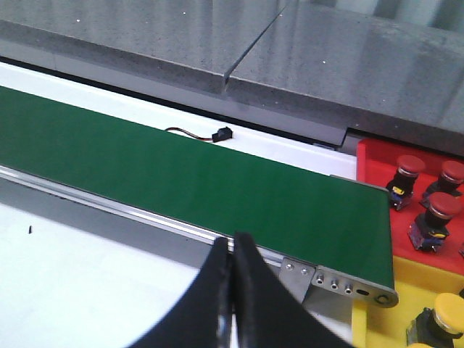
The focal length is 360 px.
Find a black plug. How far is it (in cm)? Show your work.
Pixel: (225, 133)
Edges: (212, 136), (232, 132)
Size in the image = √((232 − 212)² + (136 − 132)²) = 20 px
Actual size ≈ 3.7 cm
Distance from the camera = focal length × actual size / size in the image = 360 × 3.7 / 20 = 66.6 cm
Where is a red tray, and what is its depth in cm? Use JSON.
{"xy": [378, 155], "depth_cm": 61.9}
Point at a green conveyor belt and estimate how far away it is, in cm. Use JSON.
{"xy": [320, 219], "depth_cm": 41.0}
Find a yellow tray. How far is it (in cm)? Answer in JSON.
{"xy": [378, 326], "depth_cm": 38.9}
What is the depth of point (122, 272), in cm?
40.7
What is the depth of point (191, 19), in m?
0.829
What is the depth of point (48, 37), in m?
0.682
